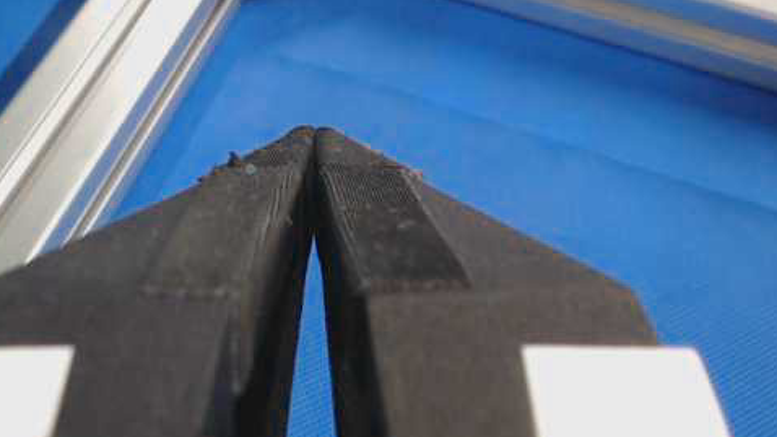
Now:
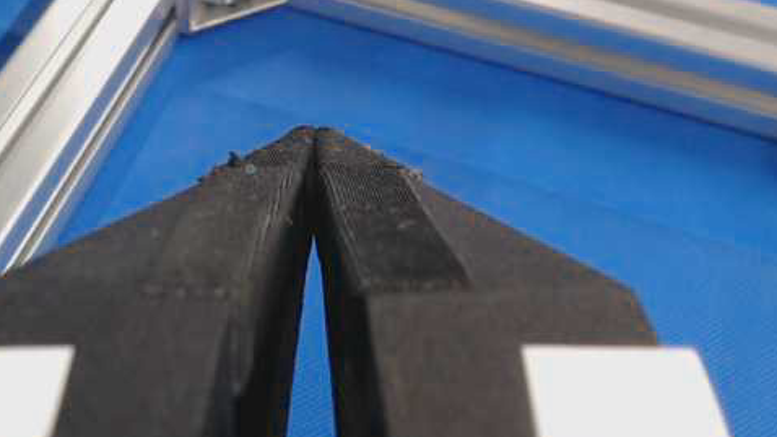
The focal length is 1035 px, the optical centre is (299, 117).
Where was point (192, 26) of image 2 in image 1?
out of view
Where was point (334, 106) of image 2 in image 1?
[400, 72]
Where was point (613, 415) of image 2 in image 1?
on the gripper
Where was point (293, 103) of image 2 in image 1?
[359, 68]
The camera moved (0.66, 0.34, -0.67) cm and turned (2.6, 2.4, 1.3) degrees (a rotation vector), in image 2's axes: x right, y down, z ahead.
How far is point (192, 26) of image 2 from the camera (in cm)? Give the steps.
In image 1: out of view, so can't triangulate
Depth by eye ≈ 33.0 cm
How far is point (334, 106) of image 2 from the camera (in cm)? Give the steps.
In image 1: (400, 72)
Lens distortion: small
Corrected for the turn = (400, 72) rotated by (-2.6, -2.4, -1.3) degrees = (356, 117)
Disparity in x = 356 − 334 = 22 px
Pixels from centre = 356 − 299 = 57 px
Depth = (focal length × move right − pixels from centre × move ahead) ÷ disparity = (1035 × 0.66 − 57 × (-0.67)) ÷ 22 = (683.1 − (-38.19)) ÷ 22 = 721.29 ÷ 22 = 32.8 cm
